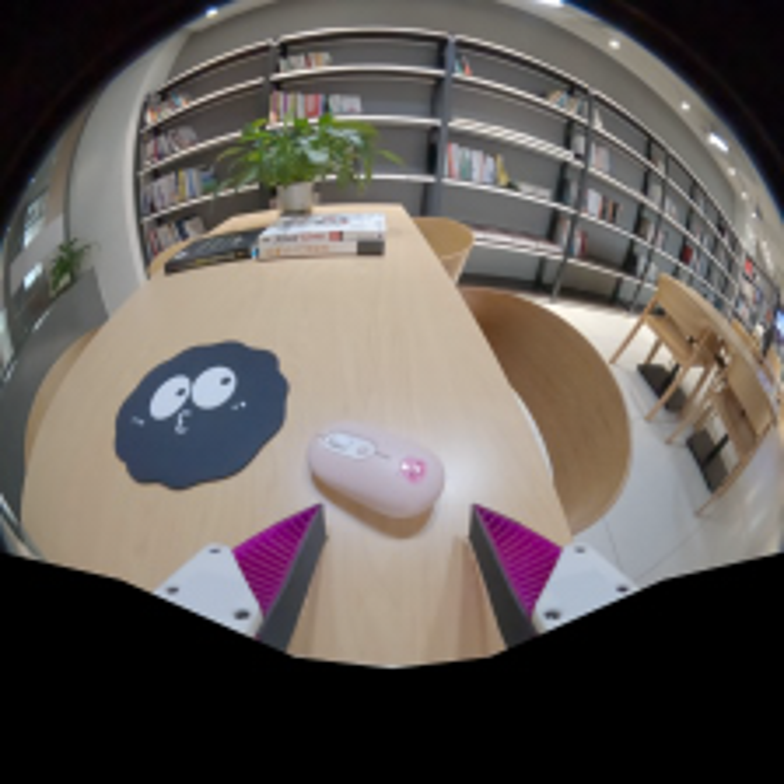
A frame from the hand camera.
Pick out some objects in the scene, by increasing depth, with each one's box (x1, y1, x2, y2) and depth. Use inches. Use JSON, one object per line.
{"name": "pink computer mouse", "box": [308, 420, 444, 518], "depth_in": 7.6}
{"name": "black mouse pad", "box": [116, 343, 287, 490], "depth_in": 10.1}
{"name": "wooden chair", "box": [462, 287, 630, 536], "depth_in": 17.7}
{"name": "green potted plant", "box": [210, 112, 402, 214], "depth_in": 20.7}
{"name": "book", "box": [259, 238, 385, 259], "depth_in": 21.9}
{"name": "book", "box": [164, 231, 259, 273], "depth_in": 22.0}
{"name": "book", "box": [259, 214, 385, 248], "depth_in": 22.4}
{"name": "wooden chair", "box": [413, 217, 472, 284], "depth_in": 36.3}

